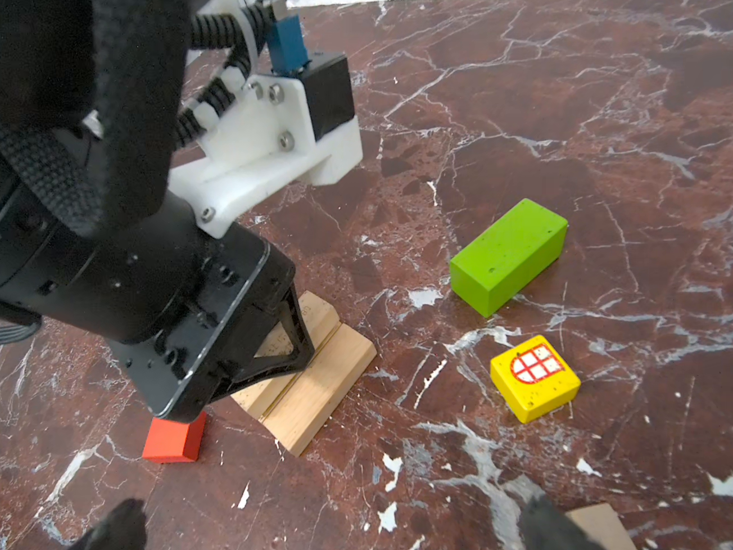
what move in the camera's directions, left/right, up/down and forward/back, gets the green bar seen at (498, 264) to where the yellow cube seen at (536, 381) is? 0.2 in right, 2.2 in down, 1.2 in back.
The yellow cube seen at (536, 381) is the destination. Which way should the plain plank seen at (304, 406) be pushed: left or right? Right.
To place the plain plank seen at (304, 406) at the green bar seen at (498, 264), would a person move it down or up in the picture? Up.
